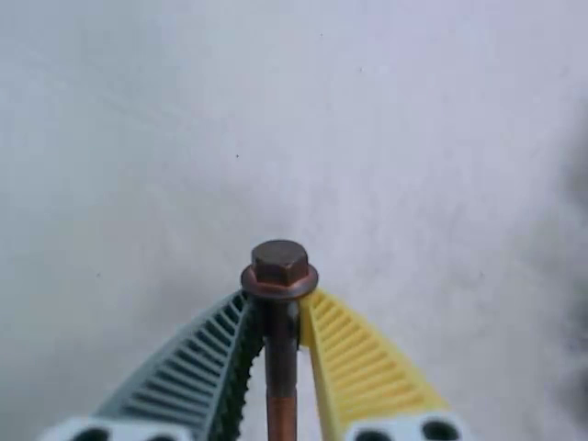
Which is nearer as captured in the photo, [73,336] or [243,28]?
[73,336]

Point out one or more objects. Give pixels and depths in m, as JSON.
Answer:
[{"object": "copper bolt", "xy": [279, 265], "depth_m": 0.114}]

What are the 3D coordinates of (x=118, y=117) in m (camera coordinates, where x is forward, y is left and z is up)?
(0.189, 0.080, 0.047)

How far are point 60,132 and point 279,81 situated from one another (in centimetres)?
10.2

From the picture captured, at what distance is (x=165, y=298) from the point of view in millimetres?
170

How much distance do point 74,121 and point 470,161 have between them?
0.581 ft

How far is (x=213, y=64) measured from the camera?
0.633 feet

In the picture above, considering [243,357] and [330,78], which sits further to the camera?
[330,78]

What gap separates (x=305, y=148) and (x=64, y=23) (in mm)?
134

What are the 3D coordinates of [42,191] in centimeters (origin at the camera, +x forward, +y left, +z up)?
(18.3, 11.0, 1.3)

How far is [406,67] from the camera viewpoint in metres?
0.190

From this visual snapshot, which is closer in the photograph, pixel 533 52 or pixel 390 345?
pixel 390 345

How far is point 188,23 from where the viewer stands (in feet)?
0.652

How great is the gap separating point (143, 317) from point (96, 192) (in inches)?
2.31

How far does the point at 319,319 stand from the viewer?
0.377ft

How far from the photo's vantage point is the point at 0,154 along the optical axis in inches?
7.39

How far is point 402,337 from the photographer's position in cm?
16.4

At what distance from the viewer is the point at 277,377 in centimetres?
13.1
